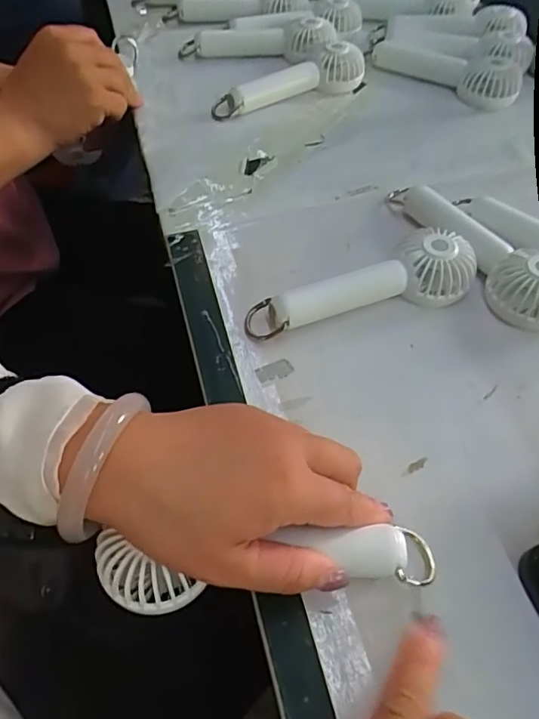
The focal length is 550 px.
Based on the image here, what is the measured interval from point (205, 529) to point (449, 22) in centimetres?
61.6

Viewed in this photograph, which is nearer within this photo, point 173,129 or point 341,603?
point 341,603

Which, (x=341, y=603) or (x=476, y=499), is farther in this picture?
(x=476, y=499)

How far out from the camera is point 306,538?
0.259 meters

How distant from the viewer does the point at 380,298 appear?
14.84 inches

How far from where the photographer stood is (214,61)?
0.580 m

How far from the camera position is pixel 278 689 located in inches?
9.76

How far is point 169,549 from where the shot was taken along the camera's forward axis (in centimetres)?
23.0

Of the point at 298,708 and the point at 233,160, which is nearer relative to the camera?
the point at 298,708

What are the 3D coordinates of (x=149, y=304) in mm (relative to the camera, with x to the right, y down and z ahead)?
(-140, -64, 640)

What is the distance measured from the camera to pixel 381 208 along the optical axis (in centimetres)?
44.4

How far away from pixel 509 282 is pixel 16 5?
3.476 feet

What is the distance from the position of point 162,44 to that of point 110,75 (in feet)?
0.592

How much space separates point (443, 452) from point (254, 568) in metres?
0.142

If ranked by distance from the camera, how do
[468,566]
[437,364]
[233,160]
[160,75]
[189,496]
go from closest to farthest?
[189,496], [468,566], [437,364], [233,160], [160,75]

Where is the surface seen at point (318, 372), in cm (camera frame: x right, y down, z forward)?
(3.2, 0.8, 34.9)

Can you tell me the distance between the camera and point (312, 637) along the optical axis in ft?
0.856

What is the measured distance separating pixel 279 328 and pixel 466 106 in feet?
1.120

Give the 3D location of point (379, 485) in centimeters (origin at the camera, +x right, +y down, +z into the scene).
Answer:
(6.2, 7.0, 30.7)

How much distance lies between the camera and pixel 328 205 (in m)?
0.443

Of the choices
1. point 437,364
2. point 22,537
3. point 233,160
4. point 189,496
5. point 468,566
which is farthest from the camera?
point 233,160

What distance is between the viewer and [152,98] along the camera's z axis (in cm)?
52.7

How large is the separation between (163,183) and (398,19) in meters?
0.365
